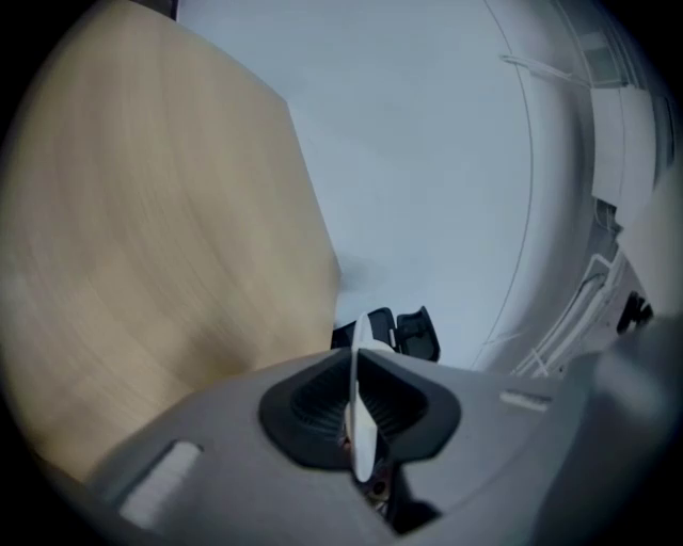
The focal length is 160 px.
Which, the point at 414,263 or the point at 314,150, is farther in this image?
the point at 414,263

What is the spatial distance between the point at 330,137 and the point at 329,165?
14.2 cm

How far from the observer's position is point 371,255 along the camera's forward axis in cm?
97.4

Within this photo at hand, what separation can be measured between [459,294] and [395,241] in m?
0.770

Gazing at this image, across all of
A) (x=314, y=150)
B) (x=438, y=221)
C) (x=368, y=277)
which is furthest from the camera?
(x=368, y=277)

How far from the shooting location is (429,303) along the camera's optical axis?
119.6 centimetres

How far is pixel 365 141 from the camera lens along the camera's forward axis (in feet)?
2.125

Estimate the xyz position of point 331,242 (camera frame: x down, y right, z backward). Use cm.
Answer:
(-17.0, -8.4, -93.0)

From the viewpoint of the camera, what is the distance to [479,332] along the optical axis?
1.473 m

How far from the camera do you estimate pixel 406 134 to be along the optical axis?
623 mm

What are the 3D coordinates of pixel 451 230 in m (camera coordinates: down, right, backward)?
(-0.254, 0.659, -0.881)

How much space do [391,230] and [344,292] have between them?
52.8 cm

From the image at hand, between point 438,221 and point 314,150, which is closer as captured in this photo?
point 314,150

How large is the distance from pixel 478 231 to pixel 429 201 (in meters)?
0.443

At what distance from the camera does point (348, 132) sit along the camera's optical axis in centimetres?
62.6

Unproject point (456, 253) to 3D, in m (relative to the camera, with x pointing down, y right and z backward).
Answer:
(-0.124, 0.745, -0.960)

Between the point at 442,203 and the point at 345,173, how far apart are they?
1.849 feet

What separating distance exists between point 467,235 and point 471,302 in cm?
68.1

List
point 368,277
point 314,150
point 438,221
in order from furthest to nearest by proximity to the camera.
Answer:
point 368,277, point 438,221, point 314,150

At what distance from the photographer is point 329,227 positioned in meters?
0.883

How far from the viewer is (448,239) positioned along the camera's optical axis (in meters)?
0.911

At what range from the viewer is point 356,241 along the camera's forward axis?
928 millimetres

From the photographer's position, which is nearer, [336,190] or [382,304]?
[336,190]
